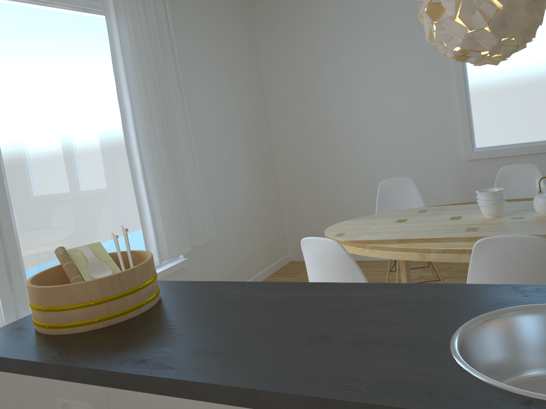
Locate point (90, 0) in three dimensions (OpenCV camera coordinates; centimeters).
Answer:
(-122, -136, 338)

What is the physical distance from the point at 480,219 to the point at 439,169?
1707mm

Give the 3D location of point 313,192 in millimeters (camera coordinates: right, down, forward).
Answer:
(416, -126, 5255)

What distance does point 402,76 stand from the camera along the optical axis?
182 inches

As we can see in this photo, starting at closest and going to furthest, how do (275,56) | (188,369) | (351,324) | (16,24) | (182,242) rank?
1. (188,369)
2. (351,324)
3. (16,24)
4. (182,242)
5. (275,56)

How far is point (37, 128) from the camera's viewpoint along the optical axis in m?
3.03

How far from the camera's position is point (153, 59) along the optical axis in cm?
368

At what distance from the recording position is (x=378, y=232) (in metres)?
3.06

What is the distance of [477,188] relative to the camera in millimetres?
4521

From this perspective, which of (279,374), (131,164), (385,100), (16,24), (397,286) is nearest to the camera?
(279,374)

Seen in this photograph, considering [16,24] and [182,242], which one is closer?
[16,24]

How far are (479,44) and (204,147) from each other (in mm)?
2418

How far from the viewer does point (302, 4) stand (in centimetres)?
491

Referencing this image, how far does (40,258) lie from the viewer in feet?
9.87

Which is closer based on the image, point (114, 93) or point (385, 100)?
point (114, 93)

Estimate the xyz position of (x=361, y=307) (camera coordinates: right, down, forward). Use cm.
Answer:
(22, 26, 131)

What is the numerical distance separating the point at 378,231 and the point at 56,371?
216 centimetres

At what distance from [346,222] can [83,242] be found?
1710mm

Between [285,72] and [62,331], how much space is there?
4.11m

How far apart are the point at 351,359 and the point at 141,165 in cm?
276

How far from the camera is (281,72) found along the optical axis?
5.15 meters

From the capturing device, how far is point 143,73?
3.61 meters

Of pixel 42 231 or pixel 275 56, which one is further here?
pixel 275 56
